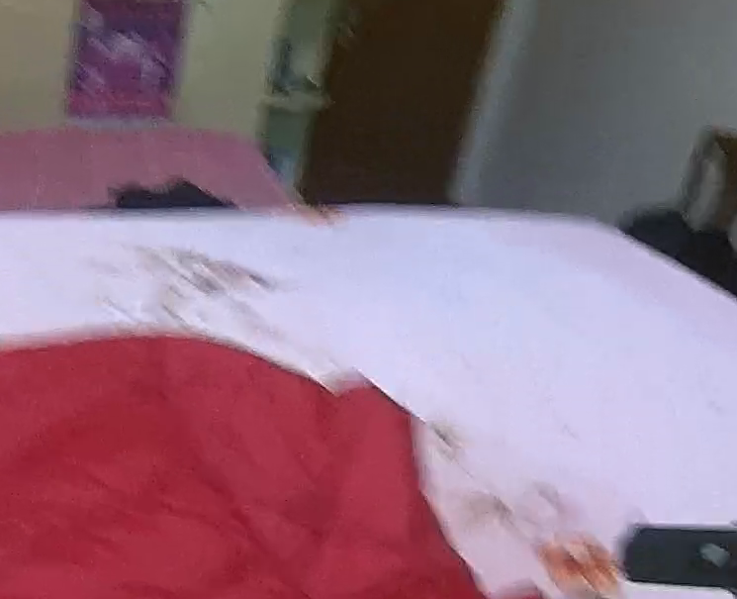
(1) From the camera, how far is point (596,511), in metres? Digits only.
Solution: 0.47
(2) Which one is less deep in the scene, point (686,202) or point (308,162)?
Solution: point (686,202)
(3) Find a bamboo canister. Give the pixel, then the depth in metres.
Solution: not visible
